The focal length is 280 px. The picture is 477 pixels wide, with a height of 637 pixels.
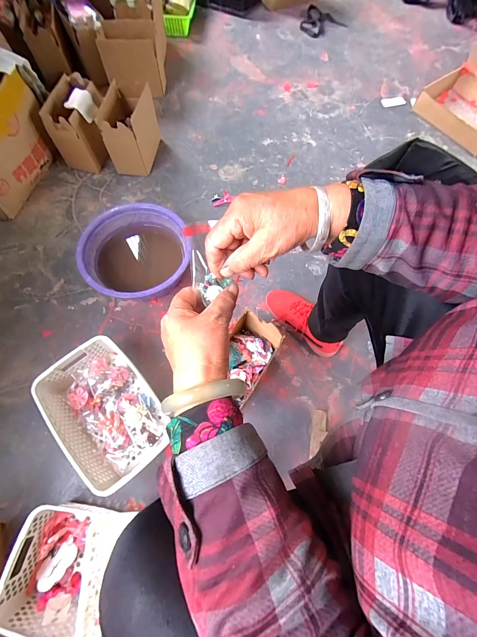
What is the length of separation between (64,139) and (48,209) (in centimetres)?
22.3

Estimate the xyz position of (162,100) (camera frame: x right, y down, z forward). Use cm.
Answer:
(-30.6, -87.4, 114.1)

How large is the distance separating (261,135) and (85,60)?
0.752 meters

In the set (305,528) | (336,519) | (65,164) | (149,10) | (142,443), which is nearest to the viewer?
(305,528)

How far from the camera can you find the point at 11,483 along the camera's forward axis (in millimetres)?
644

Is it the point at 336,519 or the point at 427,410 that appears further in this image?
the point at 336,519

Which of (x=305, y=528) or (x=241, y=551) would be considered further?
(x=305, y=528)

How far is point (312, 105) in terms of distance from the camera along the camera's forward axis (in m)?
1.180

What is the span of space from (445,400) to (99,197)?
109.6 centimetres

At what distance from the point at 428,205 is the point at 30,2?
5.683 ft

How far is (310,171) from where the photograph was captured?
3.455 feet

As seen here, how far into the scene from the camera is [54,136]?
90.0 cm

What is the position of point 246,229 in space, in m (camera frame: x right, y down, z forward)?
(0.008, -0.082, 0.259)

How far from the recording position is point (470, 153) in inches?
42.52

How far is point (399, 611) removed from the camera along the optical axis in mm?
158

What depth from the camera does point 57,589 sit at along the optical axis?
0.556m

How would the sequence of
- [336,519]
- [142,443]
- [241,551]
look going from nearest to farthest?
1. [241,551]
2. [336,519]
3. [142,443]

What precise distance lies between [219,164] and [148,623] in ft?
3.769

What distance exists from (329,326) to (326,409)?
0.763 feet

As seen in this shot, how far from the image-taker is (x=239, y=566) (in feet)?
0.594

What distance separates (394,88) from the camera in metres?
1.226

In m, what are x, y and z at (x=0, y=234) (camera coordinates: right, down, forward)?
(-0.763, -0.269, 0.909)

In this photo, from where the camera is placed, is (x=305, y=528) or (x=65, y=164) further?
(x=65, y=164)
